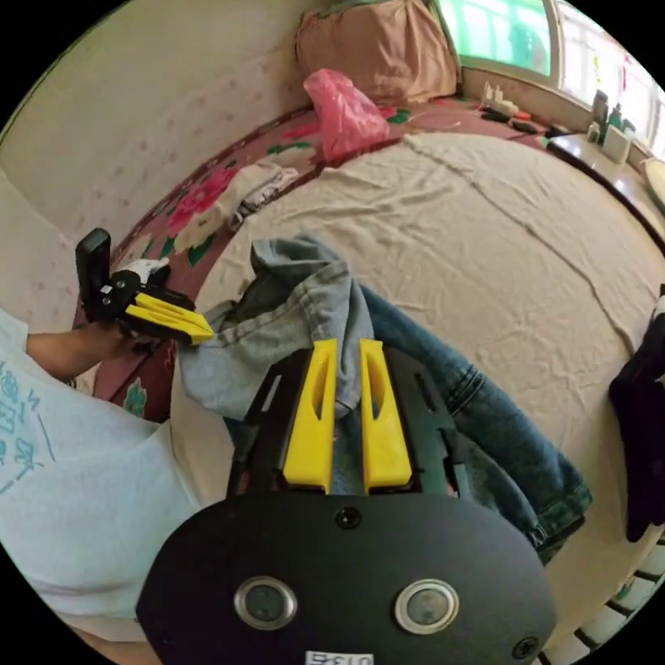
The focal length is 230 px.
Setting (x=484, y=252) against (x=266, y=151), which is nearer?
(x=484, y=252)

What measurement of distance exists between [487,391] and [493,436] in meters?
0.050

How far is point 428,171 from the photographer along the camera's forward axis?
0.420m

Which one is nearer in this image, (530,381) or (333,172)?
(530,381)

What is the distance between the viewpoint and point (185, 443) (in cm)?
34.0

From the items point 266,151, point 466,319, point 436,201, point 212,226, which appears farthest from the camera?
point 266,151

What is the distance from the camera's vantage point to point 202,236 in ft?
2.564

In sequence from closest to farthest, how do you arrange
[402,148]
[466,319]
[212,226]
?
[466,319]
[402,148]
[212,226]

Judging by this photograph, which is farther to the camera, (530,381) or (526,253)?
(526,253)

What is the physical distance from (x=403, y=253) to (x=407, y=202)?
137 mm

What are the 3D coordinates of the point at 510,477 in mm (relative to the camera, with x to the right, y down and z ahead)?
(196, 157, 169)

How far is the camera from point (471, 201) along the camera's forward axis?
1.166ft

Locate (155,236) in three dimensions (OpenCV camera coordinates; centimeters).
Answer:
(-110.6, -60.6, 110.1)

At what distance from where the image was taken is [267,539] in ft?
0.123

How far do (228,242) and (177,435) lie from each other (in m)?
0.581

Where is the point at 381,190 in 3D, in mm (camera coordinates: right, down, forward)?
(100, -304, 427)

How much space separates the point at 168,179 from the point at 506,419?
240.9 cm

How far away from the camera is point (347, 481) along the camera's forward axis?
0.705ft

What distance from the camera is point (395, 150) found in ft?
1.597

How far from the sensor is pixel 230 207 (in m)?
0.597

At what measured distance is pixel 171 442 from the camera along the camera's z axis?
34.1 centimetres

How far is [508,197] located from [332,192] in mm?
387

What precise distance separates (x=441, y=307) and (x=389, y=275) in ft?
0.310
